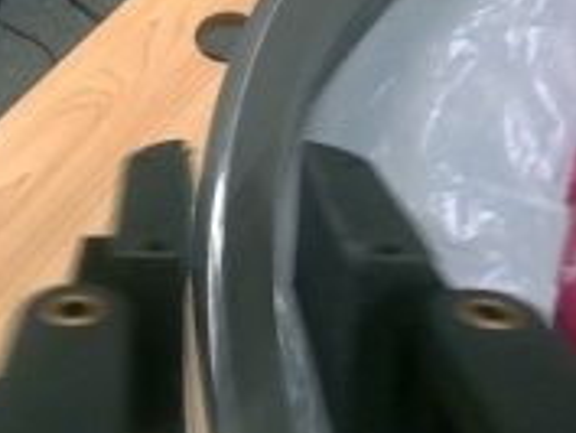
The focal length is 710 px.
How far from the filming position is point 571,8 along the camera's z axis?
5.46 inches

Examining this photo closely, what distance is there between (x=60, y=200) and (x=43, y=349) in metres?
0.384

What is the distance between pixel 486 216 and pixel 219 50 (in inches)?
16.30

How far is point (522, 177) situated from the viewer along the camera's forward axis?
116 millimetres

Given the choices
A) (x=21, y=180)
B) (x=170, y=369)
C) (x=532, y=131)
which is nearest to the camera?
(x=170, y=369)

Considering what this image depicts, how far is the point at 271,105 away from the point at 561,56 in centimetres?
5.9

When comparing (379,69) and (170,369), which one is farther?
(379,69)

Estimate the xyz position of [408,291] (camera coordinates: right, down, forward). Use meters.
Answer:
(0.012, 0.008, 0.079)

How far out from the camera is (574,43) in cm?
13.5

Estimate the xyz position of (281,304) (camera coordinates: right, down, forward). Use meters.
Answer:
(-0.001, 0.011, 0.095)

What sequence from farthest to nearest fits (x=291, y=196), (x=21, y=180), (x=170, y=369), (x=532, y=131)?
(x=21, y=180) → (x=532, y=131) → (x=291, y=196) → (x=170, y=369)

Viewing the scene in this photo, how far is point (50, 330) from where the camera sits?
6.7 centimetres

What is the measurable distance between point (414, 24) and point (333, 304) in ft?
0.234

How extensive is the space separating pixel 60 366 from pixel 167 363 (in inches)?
0.72

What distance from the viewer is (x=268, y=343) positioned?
9.1 cm

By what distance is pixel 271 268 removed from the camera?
0.095 metres

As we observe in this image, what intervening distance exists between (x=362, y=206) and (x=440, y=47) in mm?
53

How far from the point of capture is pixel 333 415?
0.086 m

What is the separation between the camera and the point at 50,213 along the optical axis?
424 millimetres

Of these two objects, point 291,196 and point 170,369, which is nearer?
point 170,369

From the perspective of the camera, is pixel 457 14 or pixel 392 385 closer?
pixel 392 385

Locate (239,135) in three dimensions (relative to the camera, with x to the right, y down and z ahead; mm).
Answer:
(-7, -11, 99)

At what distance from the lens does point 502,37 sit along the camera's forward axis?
0.432 feet
